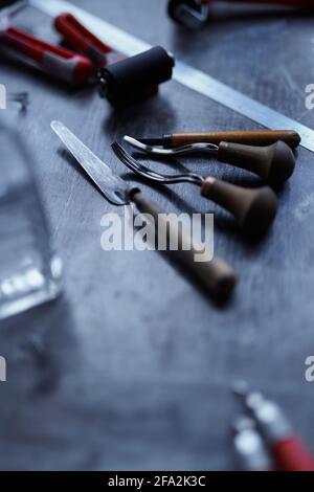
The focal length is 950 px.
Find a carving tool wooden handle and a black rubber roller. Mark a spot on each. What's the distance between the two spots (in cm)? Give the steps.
Carving tool wooden handle: at (238, 137), depth: about 68.1 cm
Black rubber roller: at (135, 76), depth: about 72.3 cm
Offset in the image plane: about 9.1 cm
Depth offset = 72.3 - 68.1 = 4.2 cm
Total distance = sqrt(offset in the image plane^2 + depth offset^2) = sqrt(9.1^2 + 4.2^2) = 10.0 cm
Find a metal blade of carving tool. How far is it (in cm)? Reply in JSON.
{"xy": [94, 166], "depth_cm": 67.9}
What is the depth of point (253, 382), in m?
0.57
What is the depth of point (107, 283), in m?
0.62
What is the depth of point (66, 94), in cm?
76.2
